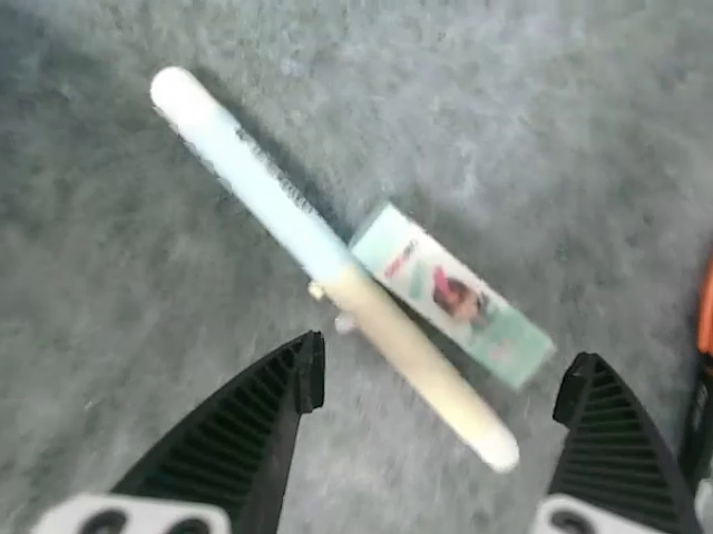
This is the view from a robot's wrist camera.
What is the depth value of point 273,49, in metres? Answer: 0.129 metres
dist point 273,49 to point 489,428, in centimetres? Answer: 11.9 centimetres
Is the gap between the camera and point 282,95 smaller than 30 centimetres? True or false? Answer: true
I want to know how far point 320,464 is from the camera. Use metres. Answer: 0.154 metres
